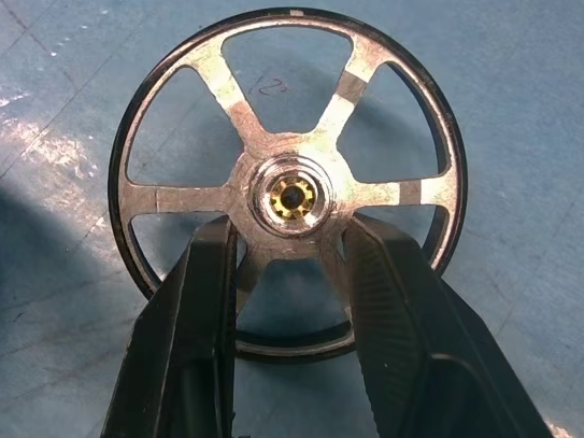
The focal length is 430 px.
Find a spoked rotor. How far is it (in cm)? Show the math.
Pixel: (290, 196)
Edge pixels: (112, 154), (464, 168)
Size in the image = √((464 - 112)² + (168 - 154)²) = 352 px
Real size ≈ 8.0 cm
Distance from the camera = focal length × real size / size in the image = 430 × 8.0 / 352 = 9.8 cm
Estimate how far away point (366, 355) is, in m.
0.078
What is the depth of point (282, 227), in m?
0.093
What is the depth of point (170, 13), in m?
0.155
